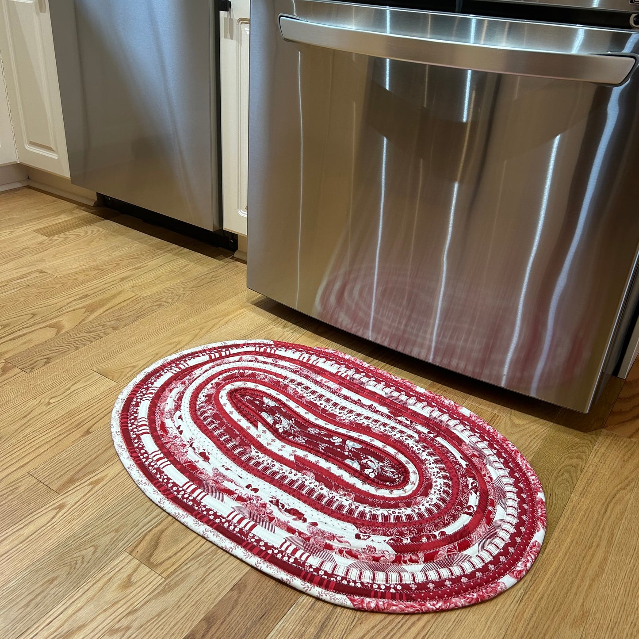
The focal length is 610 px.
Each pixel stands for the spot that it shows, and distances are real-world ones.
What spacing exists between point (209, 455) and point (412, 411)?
42 centimetres

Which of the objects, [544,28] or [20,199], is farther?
[20,199]

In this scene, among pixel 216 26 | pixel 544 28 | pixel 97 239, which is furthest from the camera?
pixel 97 239

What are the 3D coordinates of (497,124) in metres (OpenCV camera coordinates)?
(0.31, -0.34, 1.06)

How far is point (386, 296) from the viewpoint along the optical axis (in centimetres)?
134

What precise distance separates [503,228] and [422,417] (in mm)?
402

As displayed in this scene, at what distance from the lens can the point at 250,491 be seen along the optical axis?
1018 mm

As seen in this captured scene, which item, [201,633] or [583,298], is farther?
[583,298]

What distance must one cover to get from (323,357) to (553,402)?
504 millimetres

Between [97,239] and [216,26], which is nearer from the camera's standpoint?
[216,26]

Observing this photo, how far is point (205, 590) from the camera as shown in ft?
2.83

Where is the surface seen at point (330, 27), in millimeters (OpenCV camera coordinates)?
(21, -546, 1138)

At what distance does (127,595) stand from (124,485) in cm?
22

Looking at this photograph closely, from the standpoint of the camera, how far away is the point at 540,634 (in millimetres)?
830

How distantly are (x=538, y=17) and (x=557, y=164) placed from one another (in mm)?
241

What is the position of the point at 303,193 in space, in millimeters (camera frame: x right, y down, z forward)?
(-36, -281, 1363)

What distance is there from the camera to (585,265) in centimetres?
108

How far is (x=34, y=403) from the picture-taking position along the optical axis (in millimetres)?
1208

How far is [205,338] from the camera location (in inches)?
57.1

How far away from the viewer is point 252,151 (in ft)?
4.62

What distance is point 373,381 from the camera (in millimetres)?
1337

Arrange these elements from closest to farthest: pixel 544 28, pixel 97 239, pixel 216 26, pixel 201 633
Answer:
pixel 201 633 → pixel 544 28 → pixel 216 26 → pixel 97 239

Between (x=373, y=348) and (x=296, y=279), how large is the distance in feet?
0.83
